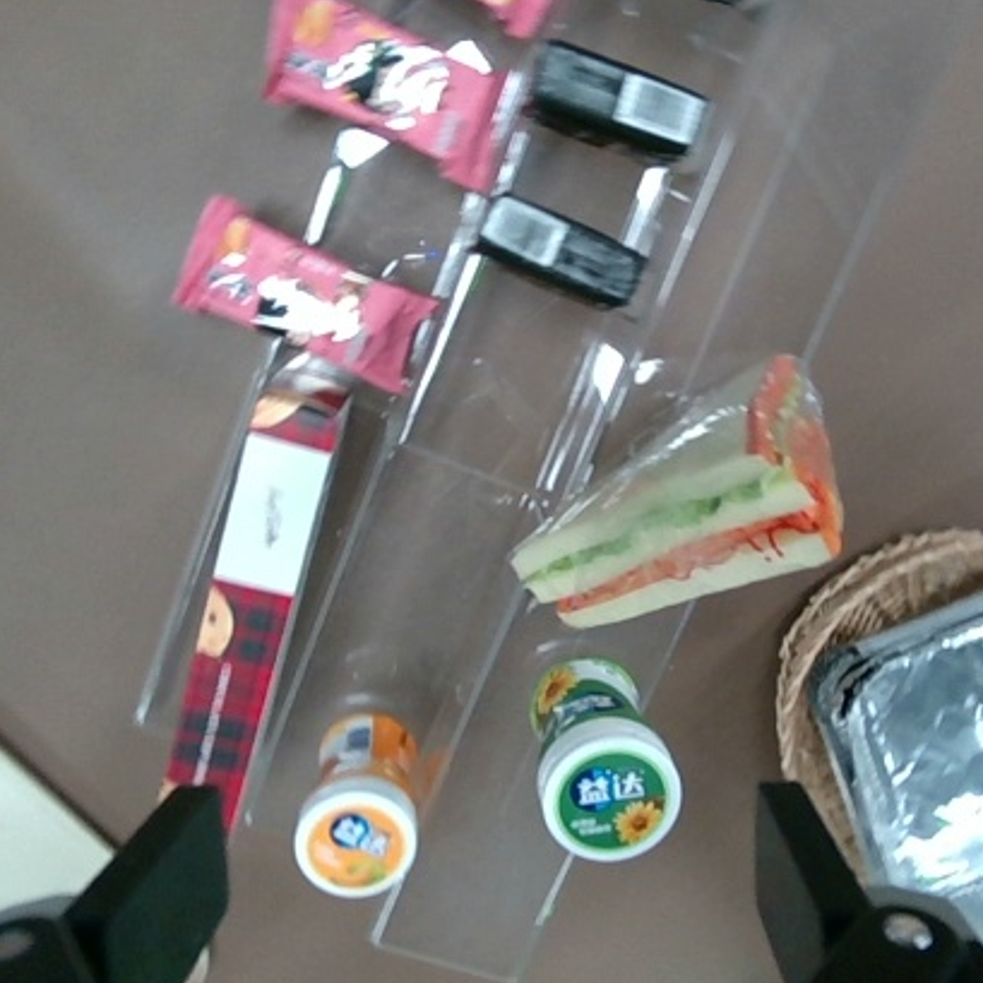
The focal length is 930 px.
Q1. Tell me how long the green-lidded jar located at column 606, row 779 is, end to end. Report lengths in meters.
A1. That's around 0.089 m.

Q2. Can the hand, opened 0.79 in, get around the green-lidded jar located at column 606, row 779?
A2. No

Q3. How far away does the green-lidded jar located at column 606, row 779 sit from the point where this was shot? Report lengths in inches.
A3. Around 14.1 in.

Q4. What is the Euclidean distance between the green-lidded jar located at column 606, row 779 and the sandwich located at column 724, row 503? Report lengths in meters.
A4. Estimated: 0.120 m.

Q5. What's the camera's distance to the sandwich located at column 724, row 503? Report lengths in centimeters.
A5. Maybe 32.4 cm.

